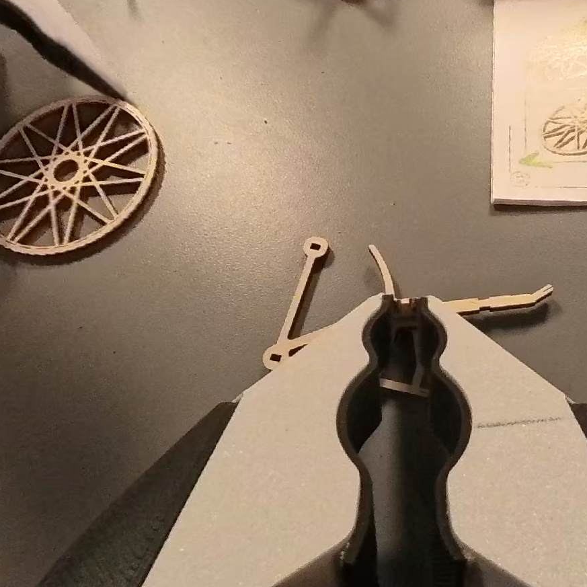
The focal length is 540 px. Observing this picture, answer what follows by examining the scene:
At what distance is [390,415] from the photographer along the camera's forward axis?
0.15m

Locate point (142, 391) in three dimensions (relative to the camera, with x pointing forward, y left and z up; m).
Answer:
(0.174, 0.042, -0.031)

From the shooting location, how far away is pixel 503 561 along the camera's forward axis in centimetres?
6.1

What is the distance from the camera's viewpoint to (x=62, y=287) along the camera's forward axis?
7.87 inches

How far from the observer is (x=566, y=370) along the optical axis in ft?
0.45

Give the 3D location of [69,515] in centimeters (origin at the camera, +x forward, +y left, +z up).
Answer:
(16.3, 6.0, -6.4)

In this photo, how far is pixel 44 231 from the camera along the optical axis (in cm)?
21.2

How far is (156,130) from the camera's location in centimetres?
21.9

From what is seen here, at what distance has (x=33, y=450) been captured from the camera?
0.18 m

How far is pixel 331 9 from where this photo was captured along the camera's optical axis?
0.22 metres

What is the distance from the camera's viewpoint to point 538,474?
7.3 cm
